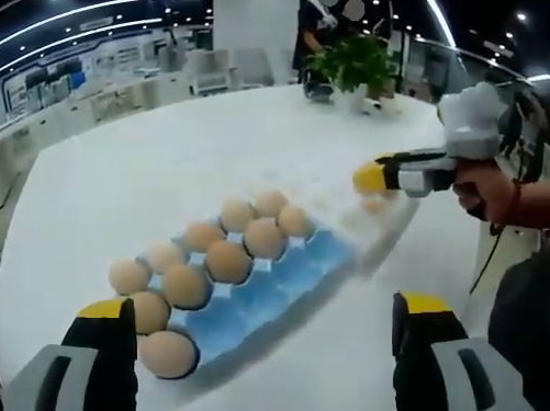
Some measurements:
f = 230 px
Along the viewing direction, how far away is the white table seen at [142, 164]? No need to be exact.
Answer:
That's 0.46 meters.
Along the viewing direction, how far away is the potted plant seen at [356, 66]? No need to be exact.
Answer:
That's 0.71 meters.
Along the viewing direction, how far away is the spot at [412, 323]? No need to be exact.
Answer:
That's 0.07 meters.
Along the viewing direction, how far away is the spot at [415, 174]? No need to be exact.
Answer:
That's 0.21 meters.
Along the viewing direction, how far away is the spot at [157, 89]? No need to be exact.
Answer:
That's 2.14 meters.
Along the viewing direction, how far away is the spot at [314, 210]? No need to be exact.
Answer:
That's 0.31 meters.
